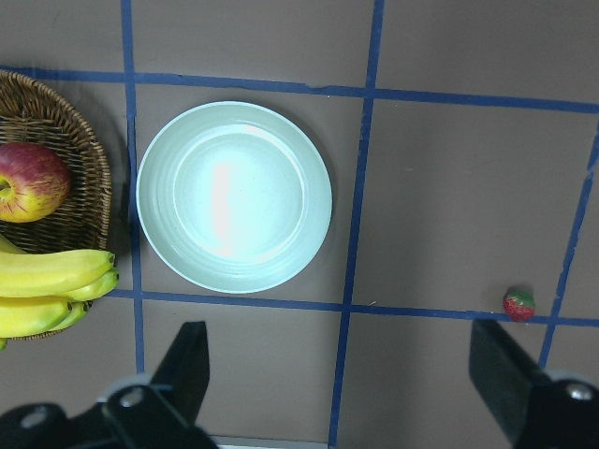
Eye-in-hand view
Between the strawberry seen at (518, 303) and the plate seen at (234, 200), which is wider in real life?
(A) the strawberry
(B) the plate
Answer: (B)
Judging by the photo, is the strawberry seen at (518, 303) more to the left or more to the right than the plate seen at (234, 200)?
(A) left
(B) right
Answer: (B)
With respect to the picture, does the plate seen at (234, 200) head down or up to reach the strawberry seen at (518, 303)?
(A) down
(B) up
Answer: (A)
